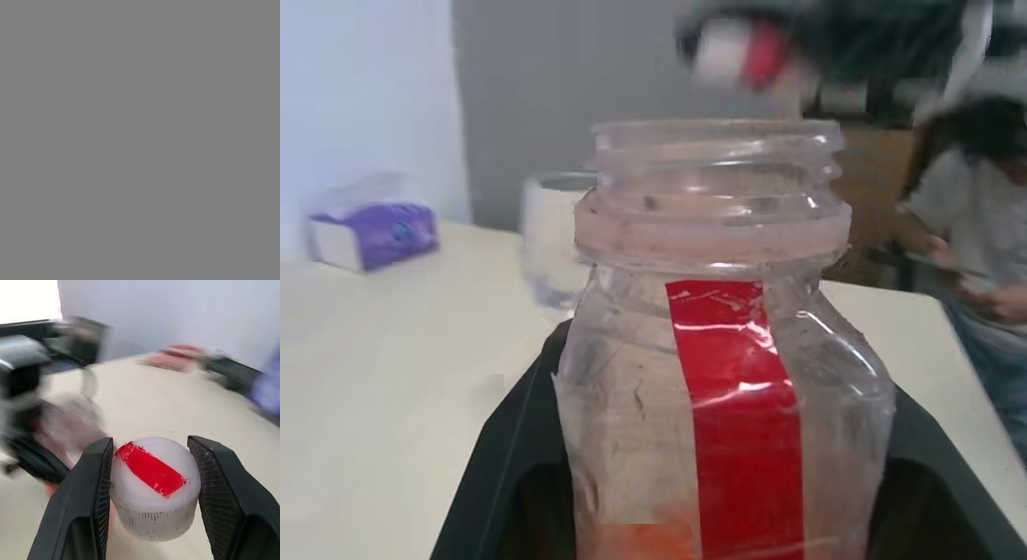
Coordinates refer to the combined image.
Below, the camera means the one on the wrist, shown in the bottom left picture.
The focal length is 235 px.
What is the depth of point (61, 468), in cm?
17.4
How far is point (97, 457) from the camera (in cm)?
7.8
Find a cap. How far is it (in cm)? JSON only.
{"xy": [154, 488], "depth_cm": 7.9}
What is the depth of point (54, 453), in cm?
18.2
